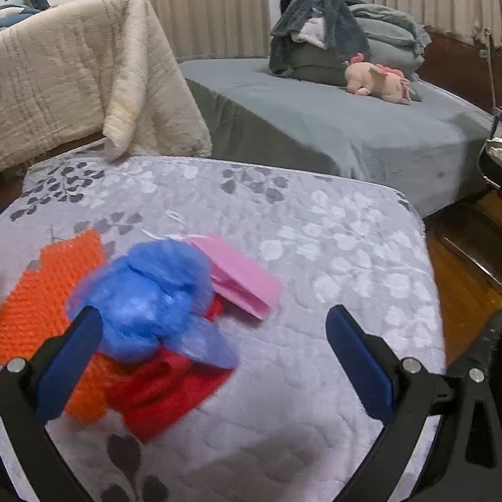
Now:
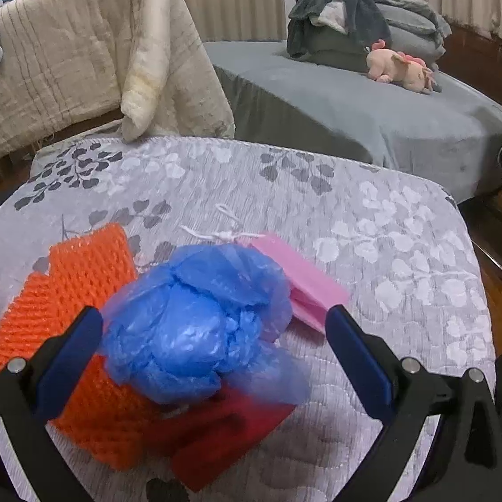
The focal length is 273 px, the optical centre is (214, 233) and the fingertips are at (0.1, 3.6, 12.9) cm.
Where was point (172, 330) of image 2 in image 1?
[123, 301]
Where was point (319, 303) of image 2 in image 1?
[251, 291]
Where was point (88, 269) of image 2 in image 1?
[69, 265]
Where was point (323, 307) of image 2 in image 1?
[254, 295]
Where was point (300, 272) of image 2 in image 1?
[236, 266]
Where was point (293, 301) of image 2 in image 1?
[228, 288]
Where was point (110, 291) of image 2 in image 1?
[84, 279]
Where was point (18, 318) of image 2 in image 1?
[13, 307]
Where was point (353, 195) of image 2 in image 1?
[304, 202]
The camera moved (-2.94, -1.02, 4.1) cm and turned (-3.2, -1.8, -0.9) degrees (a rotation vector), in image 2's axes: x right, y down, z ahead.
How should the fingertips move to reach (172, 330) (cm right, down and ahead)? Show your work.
In image 1: (123, 301)
Lens distortion: small
Without the rotation = (123, 301) rotated by (3.2, 1.8, 0.9) degrees = (133, 283)
Parallax in y = 283 − 330 = -47 px
Pixels from centre = 283 − 233 = 50 px
Depth = (focal length × move down − pixels from centre × move ahead) / parallax = (273 × (-1.02) − 50 × 4.1) / (-47) = (-278.46 − 205) / (-47) = -483.46 / (-47) = 10.3 cm
Right of the camera ≈ -1.7 cm
Down from the camera ≈ 3.9 cm
Offset = (right, down, depth) − fingertips = (-1.7, 3.9, 10.3) − (0.1, 3.6, 12.9) = (-1.8, 0.3, -2.6) cm
Would closing now pinch that exact spot? maybe
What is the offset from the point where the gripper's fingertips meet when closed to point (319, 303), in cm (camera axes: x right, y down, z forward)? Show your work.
In image 1: (251, 291)
Lens distortion: too large to triangulate
Estimated depth ≈ 13.9 cm
Right of the camera ≈ 5.8 cm
Down from the camera ≈ 3.8 cm
Offset = (right, down, depth) − fingertips = (5.8, 3.8, 13.9) − (0.1, 3.6, 12.9) = (5.7, 0.2, 1.0) cm
Would closing now pinch that exact spot? no
